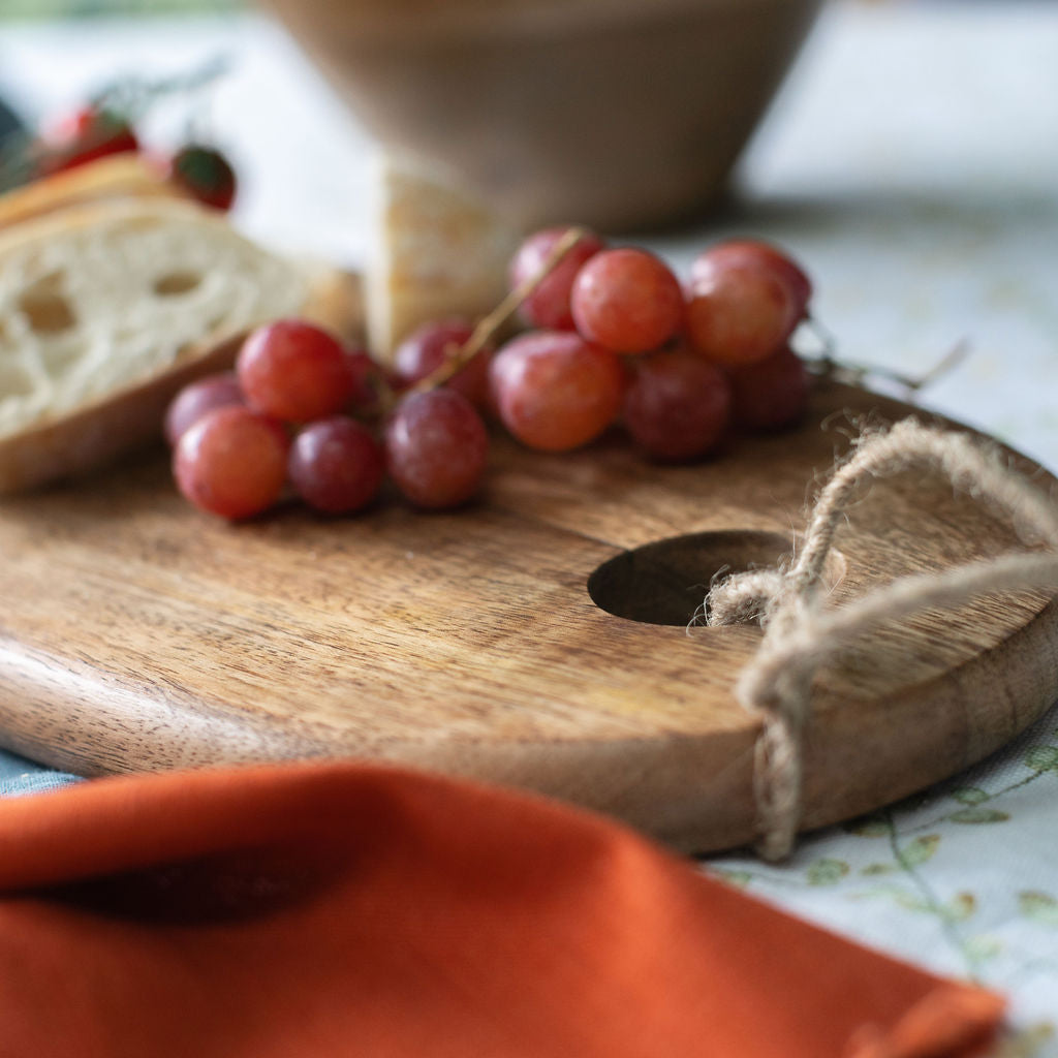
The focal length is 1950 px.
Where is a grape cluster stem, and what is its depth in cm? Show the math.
Pixel: (497, 315)
Endpoints: (424, 392), (584, 228)
Size in pixels = √((584 - 424)² + (392 - 228)²) = 229 px
True size ≈ 4.0 cm
Distance from the camera = focal length · true size / size in pixels = 1950 · 4.0 / 229 = 34.1 cm
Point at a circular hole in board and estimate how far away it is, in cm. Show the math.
Pixel: (685, 573)
Endpoints: (589, 595), (839, 555)
Size in pixels = √((839 - 589)² + (595 - 555)²) = 253 px
True size ≈ 4.1 cm
Distance from the camera = focal length · true size / size in pixels = 1950 · 4.1 / 253 = 31.6 cm
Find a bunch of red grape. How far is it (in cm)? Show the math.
Pixel: (526, 382)
Endpoints: (177, 450), (806, 308)
Size in pixels = √((806 - 177)² + (450 - 308)²) = 645 px
True size ≈ 11.2 cm
Distance from the camera = focal length · true size / size in pixels = 1950 · 11.2 / 645 = 33.9 cm
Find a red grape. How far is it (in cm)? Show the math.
Pixel: (556, 390)
Endpoints: (490, 378), (620, 400)
Size in pixels = √((620 - 490)² + (400 - 378)²) = 132 px
True size ≈ 2.3 cm
Distance from the camera = focal length · true size / size in pixels = 1950 · 2.3 / 132 = 34.0 cm
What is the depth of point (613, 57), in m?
0.50
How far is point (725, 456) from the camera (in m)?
0.34
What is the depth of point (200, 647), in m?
0.29
